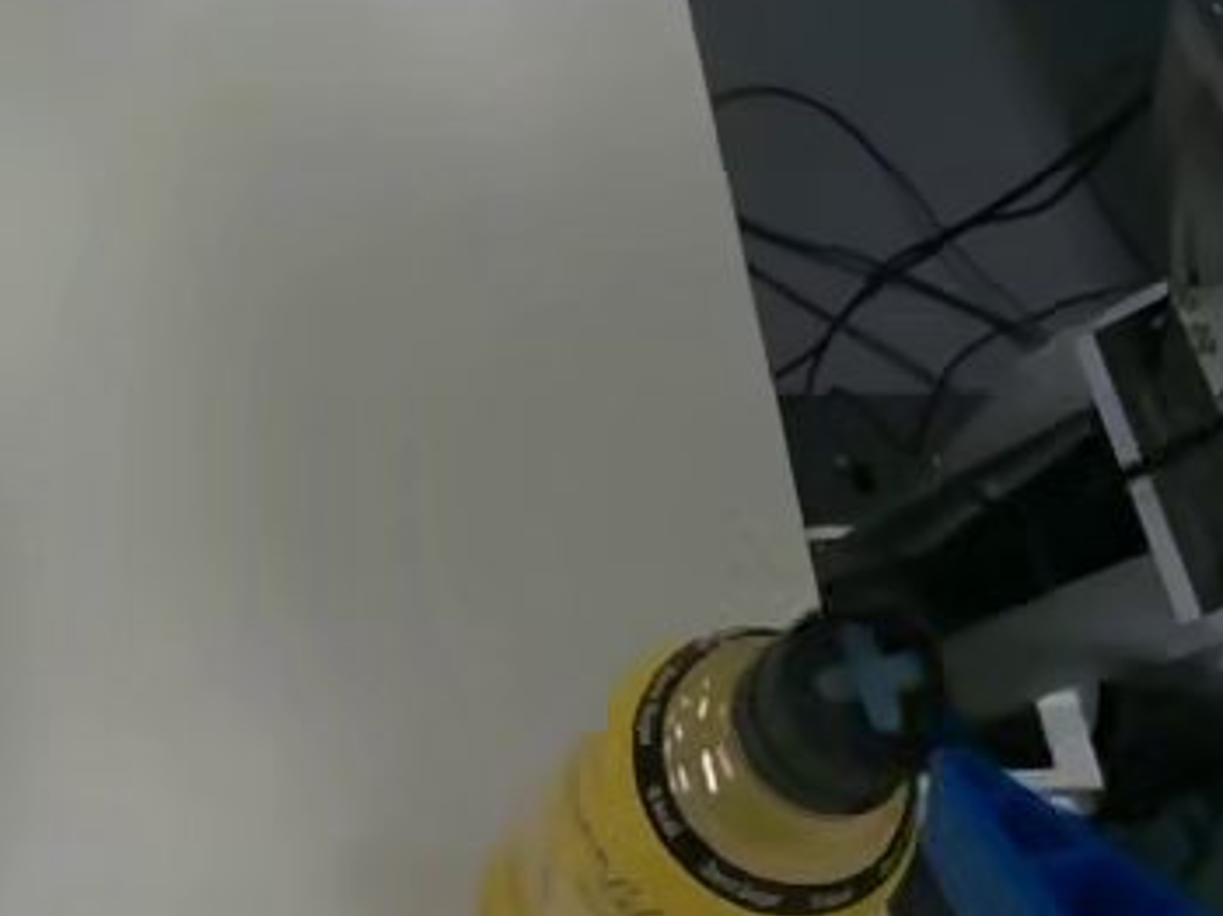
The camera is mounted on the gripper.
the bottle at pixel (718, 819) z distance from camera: 239 mm
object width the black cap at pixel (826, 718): 33 mm
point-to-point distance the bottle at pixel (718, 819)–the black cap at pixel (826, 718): 36 mm
